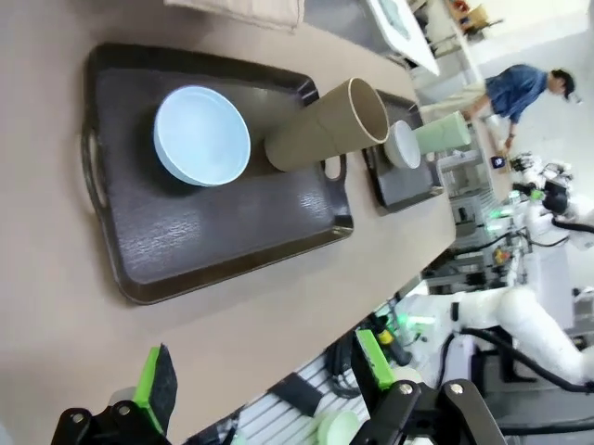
range to the pale blue bowl near column 201, row 135 (inches) = 14.4
depth at pixel column 557, row 108 (inches) = 144.1
depth reading for the tall brown cup near column 324, row 128 (inches) = 15.1
Euclidean the pale blue bowl near column 201, row 135–the tall brown cup near column 324, row 128 (inches) = 5.6
pixel column 461, row 20/pixel column 65, row 423 farther from lens = pixel column 461, row 20
3D dist pixel column 557, row 108 to pixel column 461, row 20 (inches) = 79.4
distance camera to pixel column 134, row 219 (inches) = 12.8
dist pixel column 65, row 423 to pixel column 81, row 212 (inches) = 10.4
